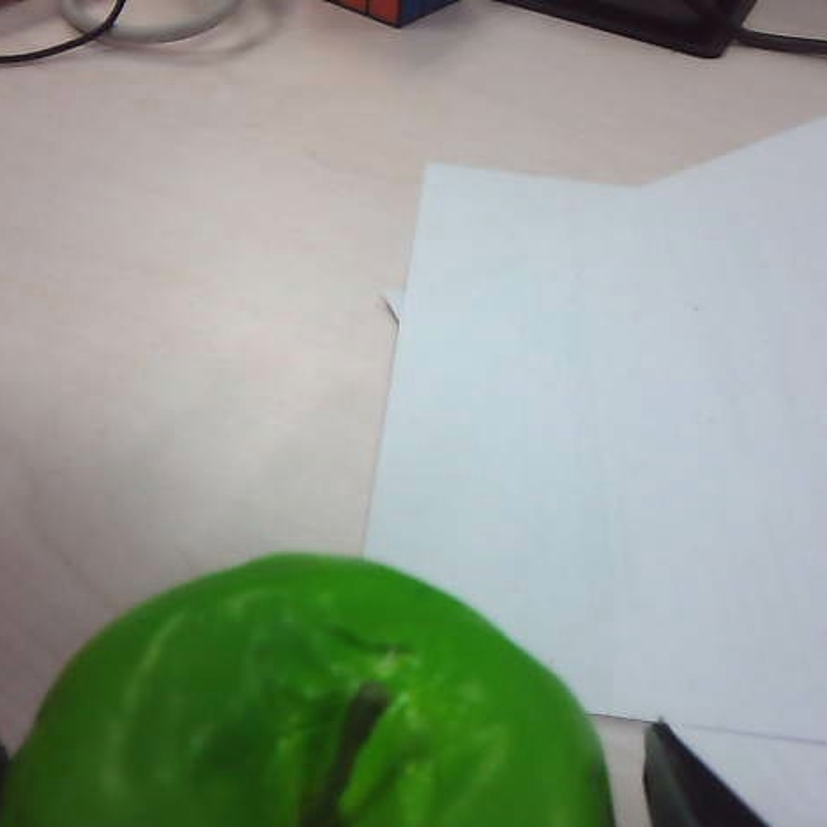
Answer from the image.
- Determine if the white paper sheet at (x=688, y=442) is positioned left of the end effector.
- no
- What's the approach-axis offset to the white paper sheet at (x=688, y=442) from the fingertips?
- approximately 4.7 inches
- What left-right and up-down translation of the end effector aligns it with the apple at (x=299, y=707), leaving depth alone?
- left: 0.1 inches, up: 0.4 inches
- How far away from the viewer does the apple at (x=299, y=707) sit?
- approximately 3.4 inches
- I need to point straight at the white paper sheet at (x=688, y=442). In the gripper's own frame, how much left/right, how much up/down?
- right: 3.3 inches, down: 1.3 inches
